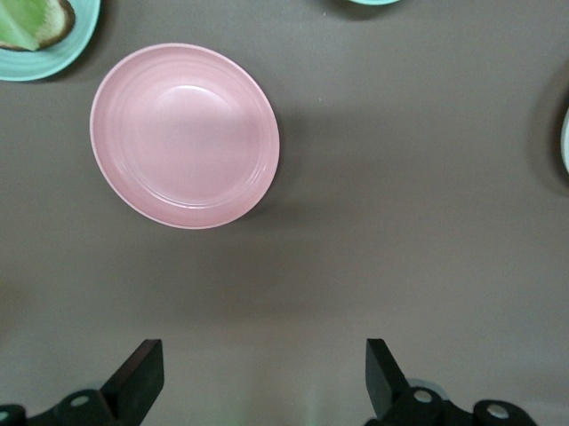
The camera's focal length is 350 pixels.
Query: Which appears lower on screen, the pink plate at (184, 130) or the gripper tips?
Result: the gripper tips
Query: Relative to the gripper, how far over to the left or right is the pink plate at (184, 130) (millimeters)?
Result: 105 millimeters to the left
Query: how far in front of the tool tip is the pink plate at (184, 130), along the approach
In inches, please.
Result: 9.1 inches
